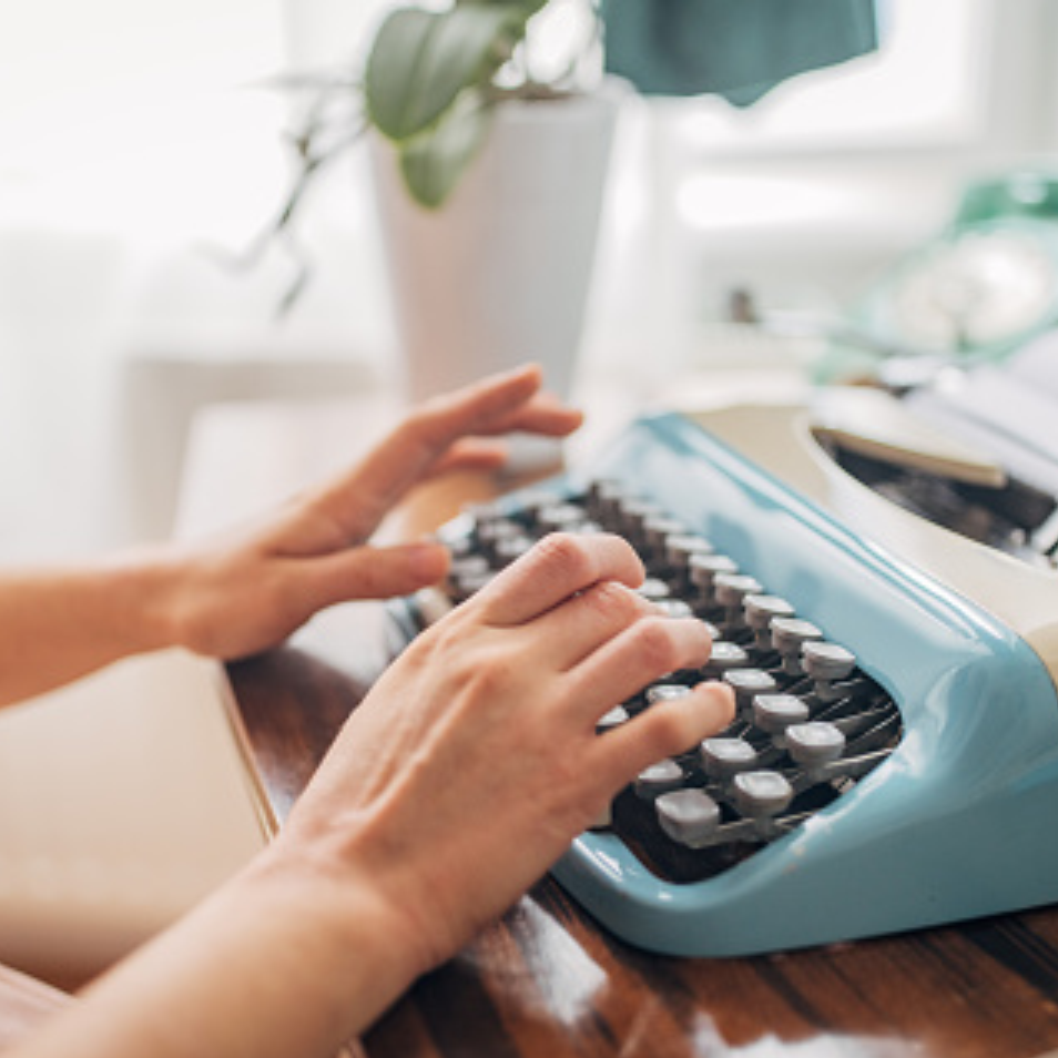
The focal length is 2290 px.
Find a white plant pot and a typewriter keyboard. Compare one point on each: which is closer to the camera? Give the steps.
White plant pot: pixel (500, 251), depth ~ 124.1 cm
Typewriter keyboard: pixel (750, 653), depth ~ 90.1 cm
Comparison: 90.1 < 124.1
Answer: typewriter keyboard
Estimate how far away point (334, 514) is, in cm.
102.7
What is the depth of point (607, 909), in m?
0.787
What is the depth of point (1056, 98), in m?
1.693
